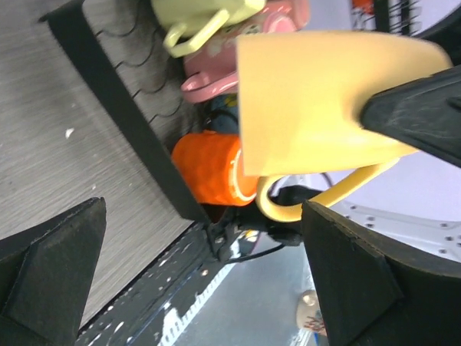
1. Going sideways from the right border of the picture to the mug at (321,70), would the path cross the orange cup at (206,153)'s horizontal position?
no
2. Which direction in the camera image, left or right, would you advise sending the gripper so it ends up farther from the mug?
left
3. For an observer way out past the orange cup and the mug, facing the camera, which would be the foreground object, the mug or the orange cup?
the orange cup
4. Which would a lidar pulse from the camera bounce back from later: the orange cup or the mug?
the orange cup
